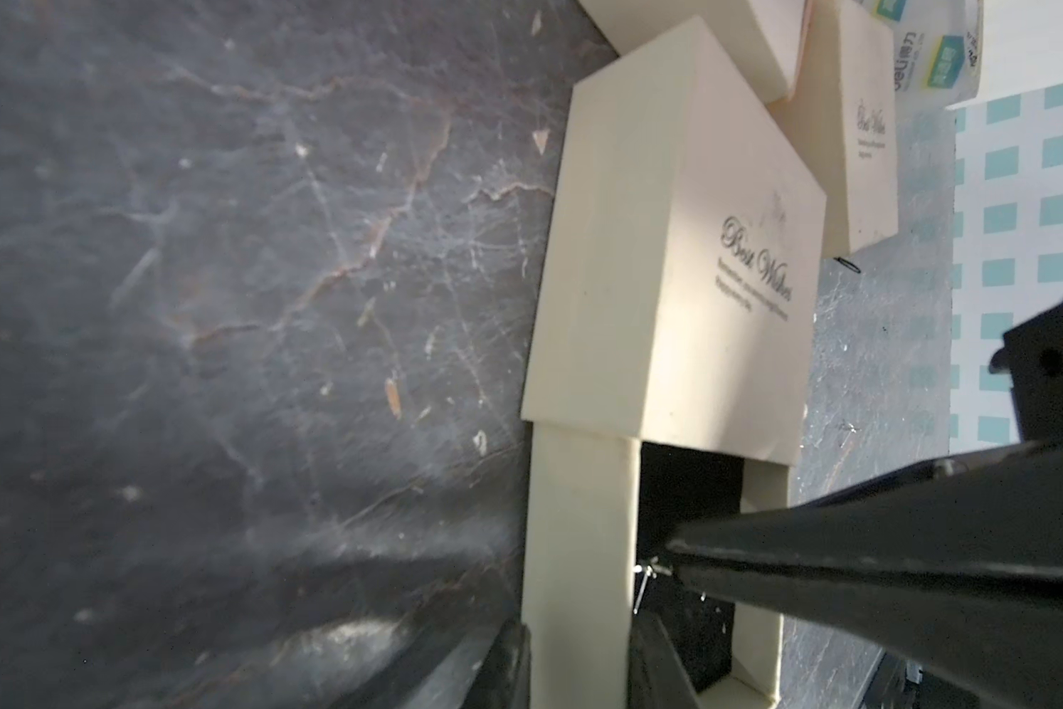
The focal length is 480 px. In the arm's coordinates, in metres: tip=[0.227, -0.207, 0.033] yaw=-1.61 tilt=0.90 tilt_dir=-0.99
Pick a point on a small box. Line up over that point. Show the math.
Small box: at (672, 331)
Spot straight below the gripper: (576, 647)
Error right in the image ≈ 0.015 m
Error up in the image ≈ 0.060 m
Image right, in the arm's axes = (cos(yaw), sin(yaw)) = (cos(-1.61), sin(-1.61)) = (-0.039, -0.999)
Image up, in the arm's axes = (-sin(yaw), cos(yaw)) = (0.999, -0.039)
Move = error right × image right + error up × image up = 0.015 × (-0.039, -0.999) + 0.060 × (0.999, -0.039) = (0.059, -0.017) m
Goal = tip + move = (0.227, -0.207) + (0.059, -0.017) = (0.286, -0.224) m
Distance to move = √(0.059² + (-0.017)²) = 0.061 m
Lined up to begin with (within 0.02 m)? 0.061 ≥ 0.02, so no
